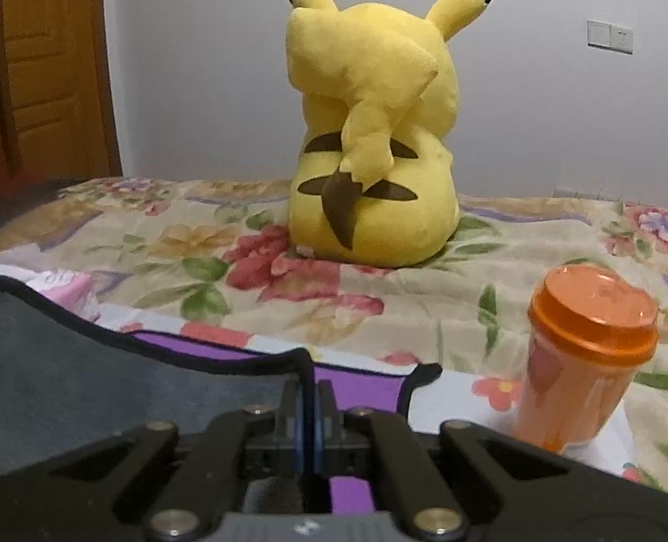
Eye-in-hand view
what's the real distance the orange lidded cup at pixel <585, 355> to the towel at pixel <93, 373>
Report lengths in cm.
24.0 cm.

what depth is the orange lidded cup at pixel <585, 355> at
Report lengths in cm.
20.0 cm.

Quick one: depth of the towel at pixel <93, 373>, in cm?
18.3 cm.

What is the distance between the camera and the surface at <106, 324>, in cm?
43.7 cm.

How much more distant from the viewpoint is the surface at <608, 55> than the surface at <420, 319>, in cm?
69.5 cm.

